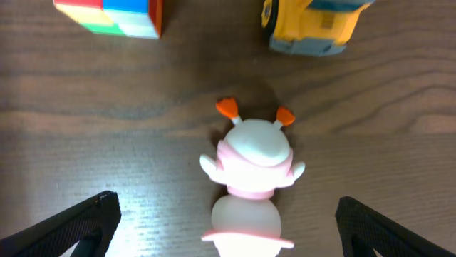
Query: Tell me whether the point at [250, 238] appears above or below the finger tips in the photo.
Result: below
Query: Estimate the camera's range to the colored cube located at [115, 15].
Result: roughly 13.3 centimeters
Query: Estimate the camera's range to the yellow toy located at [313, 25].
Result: roughly 14.7 centimeters
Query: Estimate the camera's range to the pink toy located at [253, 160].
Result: roughly 15.1 centimeters
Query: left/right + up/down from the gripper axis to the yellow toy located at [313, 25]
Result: right: 5.6 centimeters, up: 6.9 centimeters
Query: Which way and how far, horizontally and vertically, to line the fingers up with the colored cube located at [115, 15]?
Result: left: 6.4 centimeters, up: 7.5 centimeters
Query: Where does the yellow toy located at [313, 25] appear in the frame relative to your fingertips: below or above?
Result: above
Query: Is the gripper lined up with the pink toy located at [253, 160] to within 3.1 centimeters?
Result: yes
